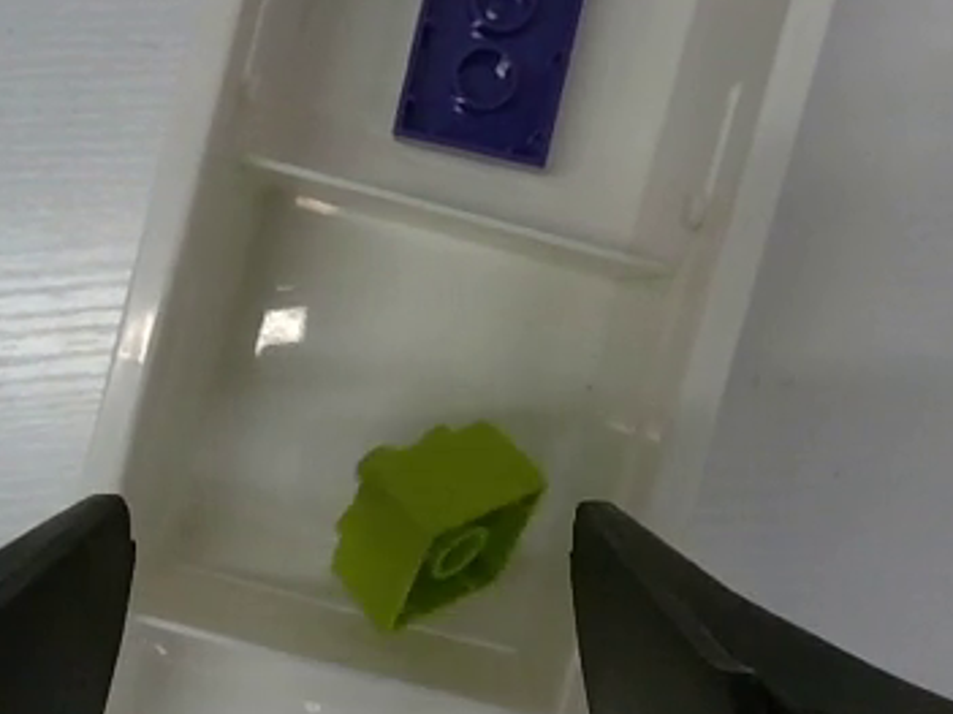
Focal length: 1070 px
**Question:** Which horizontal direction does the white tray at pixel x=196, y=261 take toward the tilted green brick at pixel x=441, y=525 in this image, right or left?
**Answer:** right

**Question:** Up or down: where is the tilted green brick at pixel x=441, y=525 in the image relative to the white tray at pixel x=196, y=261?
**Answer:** down

